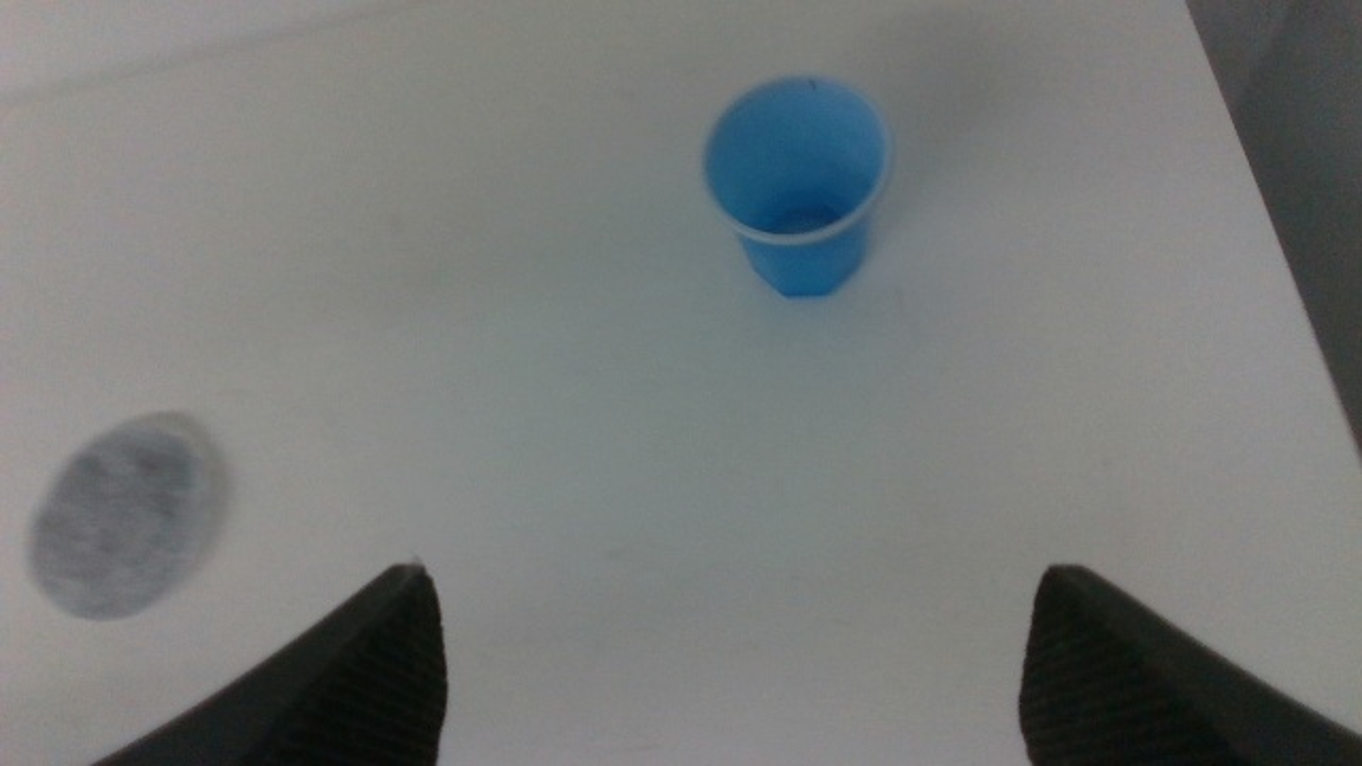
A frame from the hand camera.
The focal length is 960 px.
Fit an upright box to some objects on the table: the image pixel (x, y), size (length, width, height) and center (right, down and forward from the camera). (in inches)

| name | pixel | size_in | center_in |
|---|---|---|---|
| blue plastic cup | [799, 167] | [2.8, 2.6, 3.0] | [2.0, -2.8, 15.4] |

